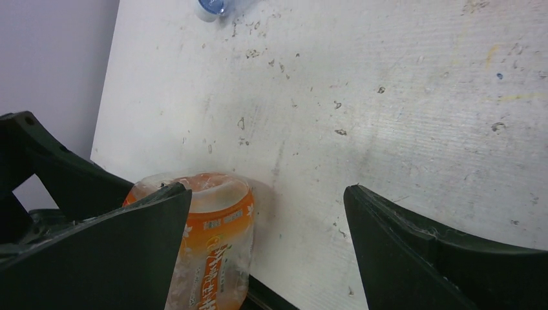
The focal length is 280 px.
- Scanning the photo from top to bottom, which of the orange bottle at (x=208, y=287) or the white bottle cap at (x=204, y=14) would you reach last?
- the orange bottle
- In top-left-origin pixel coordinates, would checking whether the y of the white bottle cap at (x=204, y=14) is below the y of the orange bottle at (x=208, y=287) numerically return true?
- yes
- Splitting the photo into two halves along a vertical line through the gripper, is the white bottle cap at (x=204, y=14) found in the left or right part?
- left
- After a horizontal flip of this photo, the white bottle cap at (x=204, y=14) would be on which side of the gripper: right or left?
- right
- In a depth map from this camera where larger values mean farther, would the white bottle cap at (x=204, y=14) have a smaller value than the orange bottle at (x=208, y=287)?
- no
